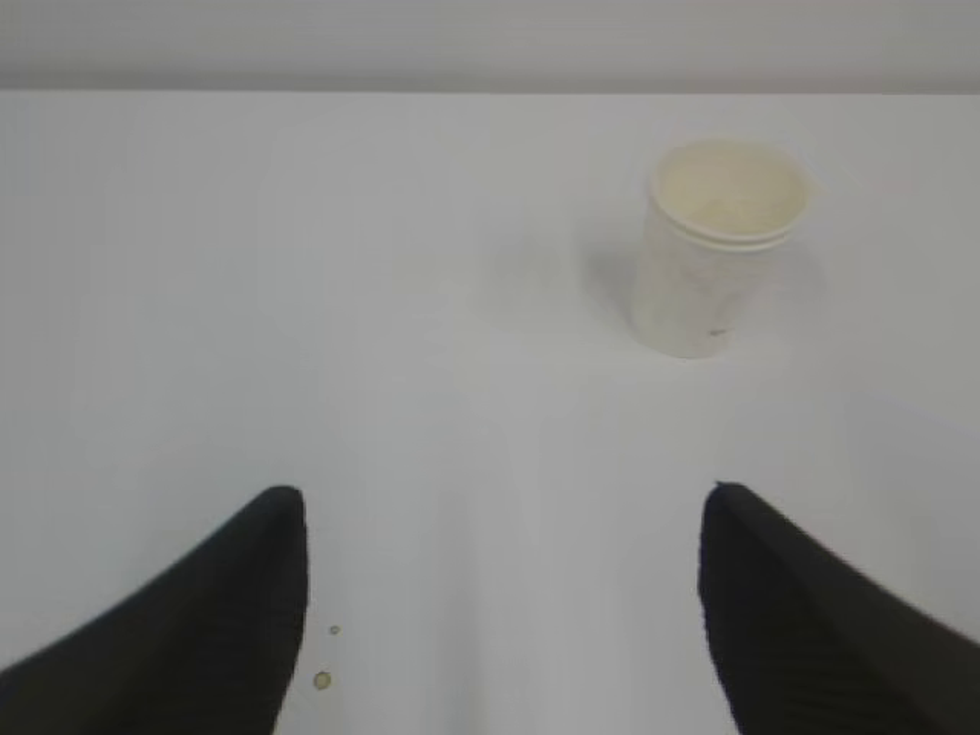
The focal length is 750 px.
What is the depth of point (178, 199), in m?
0.45
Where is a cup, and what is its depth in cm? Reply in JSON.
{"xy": [726, 198], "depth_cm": 37.2}
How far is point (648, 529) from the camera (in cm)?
31.7
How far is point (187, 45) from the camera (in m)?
0.52
